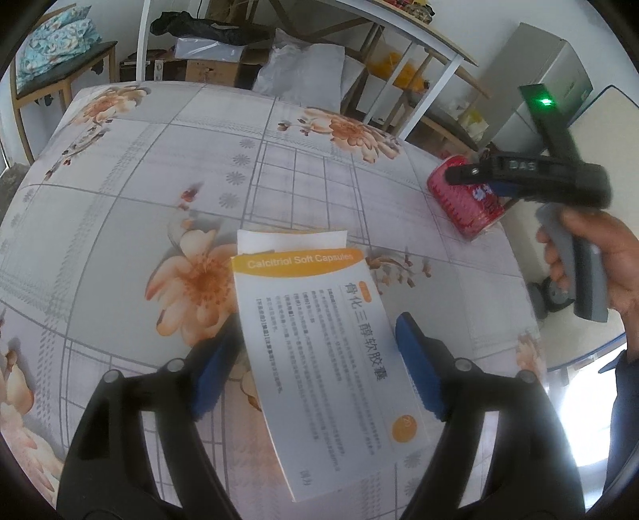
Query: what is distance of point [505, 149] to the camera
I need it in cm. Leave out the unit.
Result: 134.9
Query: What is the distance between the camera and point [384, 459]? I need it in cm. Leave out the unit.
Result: 7.7
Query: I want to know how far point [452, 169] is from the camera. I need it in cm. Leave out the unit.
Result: 21.0
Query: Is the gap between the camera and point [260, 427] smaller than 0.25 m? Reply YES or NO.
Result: YES.
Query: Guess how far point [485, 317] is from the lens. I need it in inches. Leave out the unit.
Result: 8.0
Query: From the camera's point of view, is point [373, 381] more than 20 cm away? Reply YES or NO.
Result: NO.
